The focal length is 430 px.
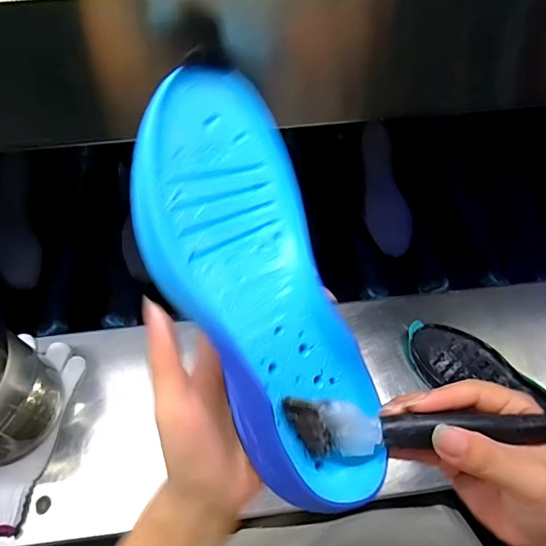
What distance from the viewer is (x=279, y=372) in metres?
0.235

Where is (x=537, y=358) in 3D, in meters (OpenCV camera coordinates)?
(0.331, 0.107, 0.538)

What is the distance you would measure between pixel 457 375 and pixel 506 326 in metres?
0.100

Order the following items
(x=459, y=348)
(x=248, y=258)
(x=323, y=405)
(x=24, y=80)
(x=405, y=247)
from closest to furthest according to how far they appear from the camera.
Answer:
(x=323, y=405) < (x=248, y=258) < (x=459, y=348) < (x=405, y=247) < (x=24, y=80)

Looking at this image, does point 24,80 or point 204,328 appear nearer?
point 204,328

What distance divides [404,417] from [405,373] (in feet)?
1.078

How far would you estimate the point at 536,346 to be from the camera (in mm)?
542

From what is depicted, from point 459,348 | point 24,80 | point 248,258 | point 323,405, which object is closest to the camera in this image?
point 323,405

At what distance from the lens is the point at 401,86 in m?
0.682

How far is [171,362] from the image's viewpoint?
0.214m

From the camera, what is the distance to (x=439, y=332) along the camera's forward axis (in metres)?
0.538

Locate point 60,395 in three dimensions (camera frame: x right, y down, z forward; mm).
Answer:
(-249, 143, 504)

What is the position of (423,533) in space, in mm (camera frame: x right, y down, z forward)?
(152, 264, 437)

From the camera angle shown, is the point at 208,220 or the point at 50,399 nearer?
the point at 208,220

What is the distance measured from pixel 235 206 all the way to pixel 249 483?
0.154 metres

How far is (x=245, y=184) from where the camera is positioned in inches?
9.84

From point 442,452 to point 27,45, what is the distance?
87.0cm

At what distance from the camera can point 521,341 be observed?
21.46 inches

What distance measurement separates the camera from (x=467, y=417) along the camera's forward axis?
23.1 cm

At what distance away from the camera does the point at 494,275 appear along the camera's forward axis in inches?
25.61

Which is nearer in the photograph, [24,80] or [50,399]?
[50,399]

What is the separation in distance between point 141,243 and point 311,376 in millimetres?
118

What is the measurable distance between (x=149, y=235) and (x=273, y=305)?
7.7 centimetres
